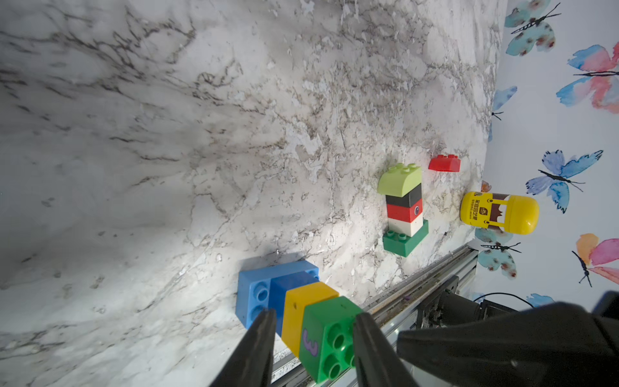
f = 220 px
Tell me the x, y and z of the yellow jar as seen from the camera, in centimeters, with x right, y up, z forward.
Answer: (38.6, -2.9, 42.7)
